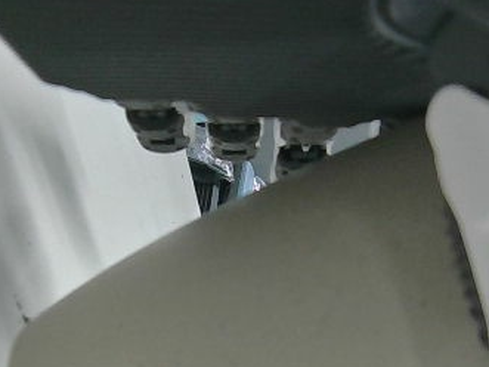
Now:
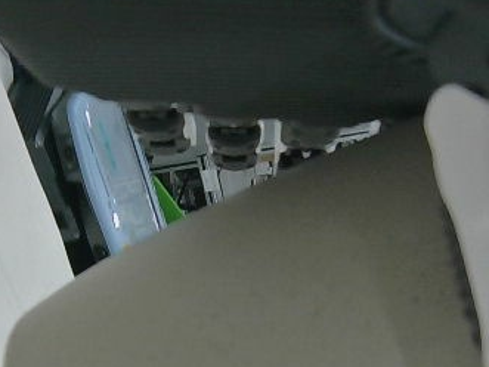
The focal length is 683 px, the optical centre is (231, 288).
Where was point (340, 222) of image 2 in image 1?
moved
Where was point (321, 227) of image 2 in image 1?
moved
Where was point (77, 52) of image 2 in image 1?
on the gripper
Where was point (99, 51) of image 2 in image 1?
on the gripper
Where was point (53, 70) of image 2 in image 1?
on the gripper
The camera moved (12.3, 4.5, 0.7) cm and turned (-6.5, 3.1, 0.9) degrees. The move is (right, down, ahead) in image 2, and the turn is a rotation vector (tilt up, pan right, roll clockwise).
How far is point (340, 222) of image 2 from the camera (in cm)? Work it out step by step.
Same point in image 1: it moved, so can't triangulate
Depth ≈ 10.9 cm
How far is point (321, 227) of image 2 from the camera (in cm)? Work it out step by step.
Same point in image 1: it moved, so can't triangulate
Depth ≈ 11.1 cm
